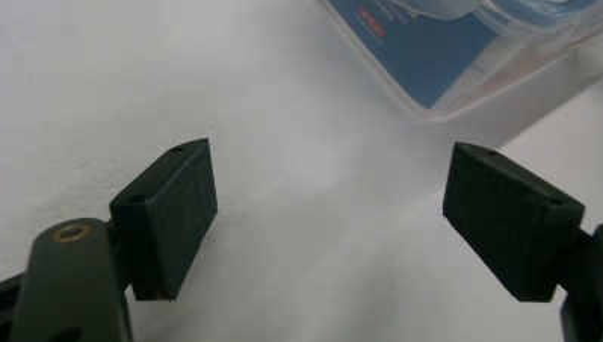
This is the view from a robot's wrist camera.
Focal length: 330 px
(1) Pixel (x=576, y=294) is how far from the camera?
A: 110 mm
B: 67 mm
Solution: B
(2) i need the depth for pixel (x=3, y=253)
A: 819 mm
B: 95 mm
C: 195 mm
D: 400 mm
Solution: B
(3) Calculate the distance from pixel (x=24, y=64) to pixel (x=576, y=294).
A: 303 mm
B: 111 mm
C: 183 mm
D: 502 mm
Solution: C
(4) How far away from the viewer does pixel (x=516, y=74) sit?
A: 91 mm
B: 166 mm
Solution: B
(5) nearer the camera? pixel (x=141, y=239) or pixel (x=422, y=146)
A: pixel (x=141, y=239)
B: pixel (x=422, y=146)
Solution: A
